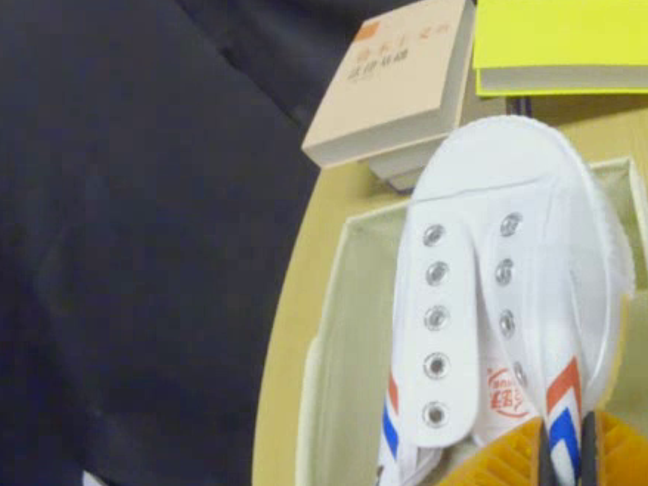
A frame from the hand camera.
**Question:** Estimate, in the real 3D scene, the distance from the books located at (499, 56) to the spot at (337, 74).
[a] 12.4 cm [b] 38.3 cm [c] 21.8 cm
**Answer:** [c] 21.8 cm

**Question:** Estimate how far the spot at (295, 22) lies from the spot at (563, 355) in the physical scene.
[a] 84.3 cm [b] 53.0 cm
**Answer:** [a] 84.3 cm

**Question:** Looking at this photo, is the spot at (309, 480) farther from the camera than the spot at (295, 22)?
[a] Yes [b] No
**Answer:** [b] No

**Question:** For this image, determine the depth of the spot at (563, 355).
[a] 7.1 cm [b] 20.2 cm [c] 4.2 cm [d] 12.0 cm
**Answer:** [d] 12.0 cm

**Question:** The books located at (499, 56) is how far from the camera?
[a] 22.4 cm [b] 38.8 cm
**Answer:** [b] 38.8 cm

**Question:** In three-dimensional space, how far apart are the spot at (588, 136) and the spot at (428, 14)?
[a] 27.0 cm [b] 9.2 cm [c] 15.7 cm
**Answer:** [a] 27.0 cm

**Question:** Ranking the spot at (588, 136) and the spot at (428, 14) by distance from the camera, which comes out farther?
[a] the spot at (428, 14) [b] the spot at (588, 136)
**Answer:** [a] the spot at (428, 14)

